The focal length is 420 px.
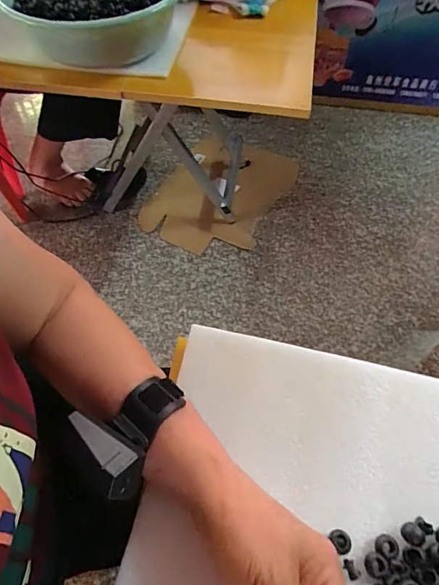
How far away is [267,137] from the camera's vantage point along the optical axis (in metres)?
1.334

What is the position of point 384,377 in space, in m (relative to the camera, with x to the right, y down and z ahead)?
(0.139, 0.071, 0.370)

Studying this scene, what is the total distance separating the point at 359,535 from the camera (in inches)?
12.98

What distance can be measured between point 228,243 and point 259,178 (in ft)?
0.893

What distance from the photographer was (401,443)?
14.09 inches

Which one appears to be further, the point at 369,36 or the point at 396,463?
the point at 369,36

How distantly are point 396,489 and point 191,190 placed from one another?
935 mm

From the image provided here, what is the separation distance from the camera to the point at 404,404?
365 millimetres

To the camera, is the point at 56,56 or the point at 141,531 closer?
the point at 141,531

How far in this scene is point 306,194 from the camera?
119.9 cm

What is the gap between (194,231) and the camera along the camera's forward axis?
1153mm

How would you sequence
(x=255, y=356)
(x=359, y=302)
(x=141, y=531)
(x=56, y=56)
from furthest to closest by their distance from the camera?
(x=359, y=302)
(x=56, y=56)
(x=255, y=356)
(x=141, y=531)

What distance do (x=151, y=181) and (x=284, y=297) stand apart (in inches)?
20.68

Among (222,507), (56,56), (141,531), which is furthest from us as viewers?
(56,56)

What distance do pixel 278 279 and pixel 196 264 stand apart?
0.677ft

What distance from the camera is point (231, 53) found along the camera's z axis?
796 millimetres

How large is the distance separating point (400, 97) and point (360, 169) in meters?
0.336

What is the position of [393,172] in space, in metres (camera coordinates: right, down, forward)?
(0.508, -0.354, 1.247)

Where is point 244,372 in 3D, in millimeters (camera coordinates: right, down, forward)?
(22, 70, 385)

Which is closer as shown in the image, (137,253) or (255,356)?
(255,356)

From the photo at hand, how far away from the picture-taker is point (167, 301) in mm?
1017

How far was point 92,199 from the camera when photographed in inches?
44.72

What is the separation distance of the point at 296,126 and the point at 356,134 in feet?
0.619
